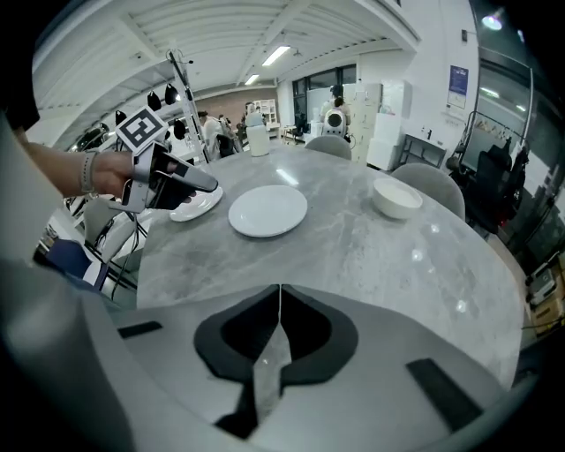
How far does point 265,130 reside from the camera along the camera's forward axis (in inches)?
20.06

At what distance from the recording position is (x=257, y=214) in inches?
10.05

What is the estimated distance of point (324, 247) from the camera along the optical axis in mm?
195

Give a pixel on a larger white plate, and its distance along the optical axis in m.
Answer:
(267, 211), 0.261 m

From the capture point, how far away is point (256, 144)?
527mm

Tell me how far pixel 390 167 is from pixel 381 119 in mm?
891

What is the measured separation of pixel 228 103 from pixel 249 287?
6091mm

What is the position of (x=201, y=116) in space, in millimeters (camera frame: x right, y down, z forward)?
(-1289, -1648, 1604)

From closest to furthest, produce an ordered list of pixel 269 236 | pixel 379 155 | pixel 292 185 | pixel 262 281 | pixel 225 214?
pixel 262 281, pixel 269 236, pixel 225 214, pixel 292 185, pixel 379 155

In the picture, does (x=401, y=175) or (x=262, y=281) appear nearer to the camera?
(x=262, y=281)

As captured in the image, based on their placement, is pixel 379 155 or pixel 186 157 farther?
pixel 379 155

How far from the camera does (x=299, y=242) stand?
0.680ft

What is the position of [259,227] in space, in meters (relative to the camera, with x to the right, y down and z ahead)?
(-0.040, 0.012, 0.226)

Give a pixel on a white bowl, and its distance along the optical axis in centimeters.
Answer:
[396, 197], 19.5 centimeters

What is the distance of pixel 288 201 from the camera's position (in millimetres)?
273

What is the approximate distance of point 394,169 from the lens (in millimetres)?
2024

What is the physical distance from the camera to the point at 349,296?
140 millimetres

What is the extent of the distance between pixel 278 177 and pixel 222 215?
7.72 inches

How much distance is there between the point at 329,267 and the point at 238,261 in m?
0.132
